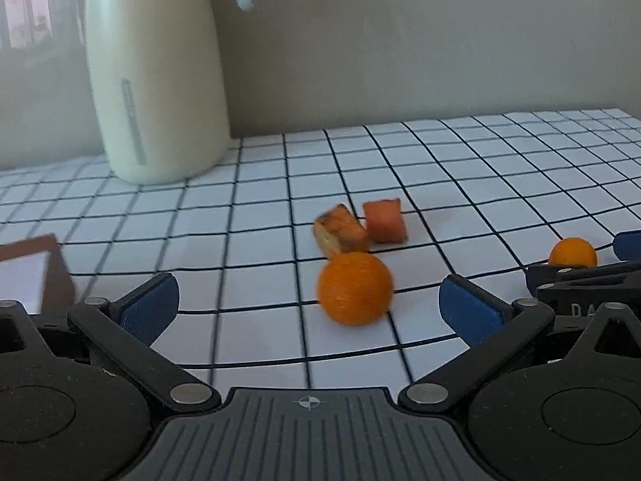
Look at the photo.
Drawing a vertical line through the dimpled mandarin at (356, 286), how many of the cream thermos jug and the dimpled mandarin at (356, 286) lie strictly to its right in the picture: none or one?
None.
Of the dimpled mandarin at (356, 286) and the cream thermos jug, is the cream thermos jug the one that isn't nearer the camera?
Yes.
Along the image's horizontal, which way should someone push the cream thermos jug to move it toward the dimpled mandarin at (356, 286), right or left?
Right.
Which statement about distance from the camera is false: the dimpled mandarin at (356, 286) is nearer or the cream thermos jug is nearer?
The cream thermos jug is nearer.
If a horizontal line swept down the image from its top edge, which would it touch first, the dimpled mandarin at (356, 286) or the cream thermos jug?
The cream thermos jug.
